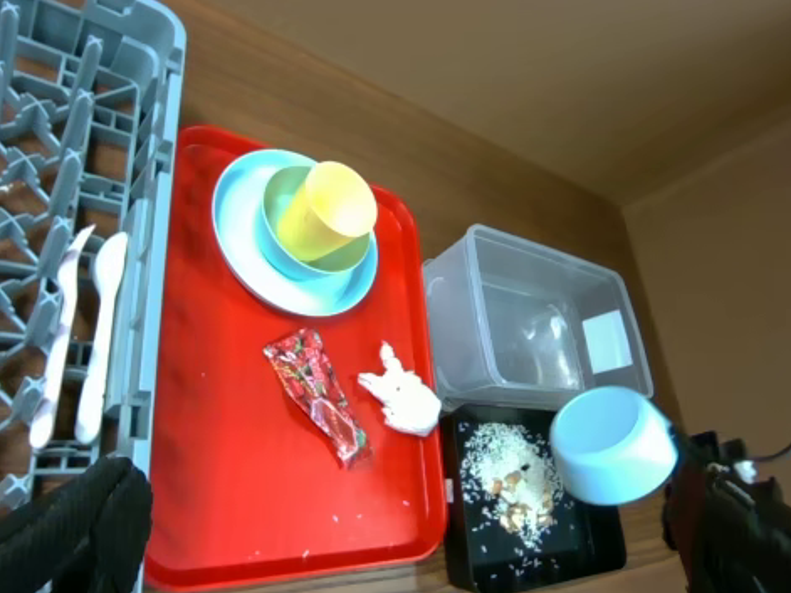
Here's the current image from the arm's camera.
The longest side of the yellow cup at pixel (330, 217) is approximately 3.7 inches.
The estimated width of the yellow cup at pixel (330, 217) is 2.6 inches.
Weighing the white plastic utensil at pixel (110, 264) against the bowl at pixel (345, 259) for camera distance, the nearer is the white plastic utensil.
The bowl at pixel (345, 259) lies at a distance from the yellow cup at pixel (330, 217) of about 2.4 inches.
